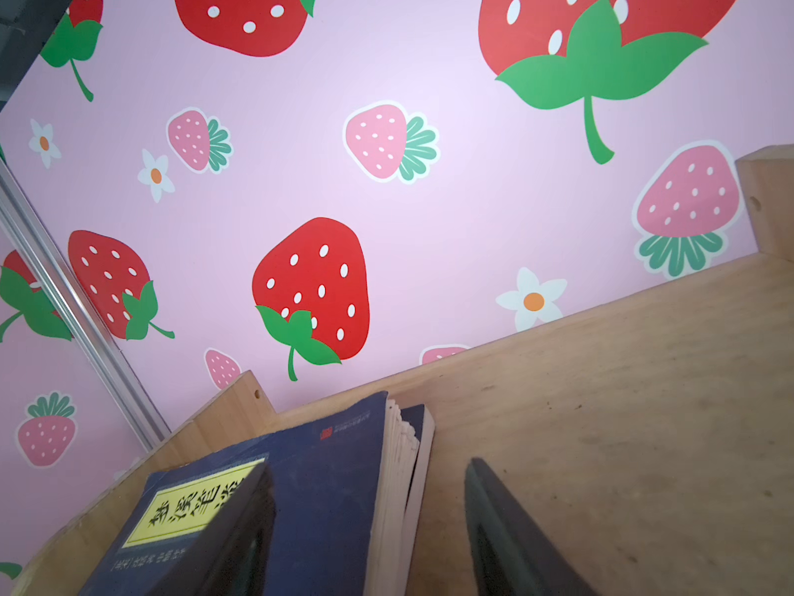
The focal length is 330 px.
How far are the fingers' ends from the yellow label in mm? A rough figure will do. ~143 millimeters.
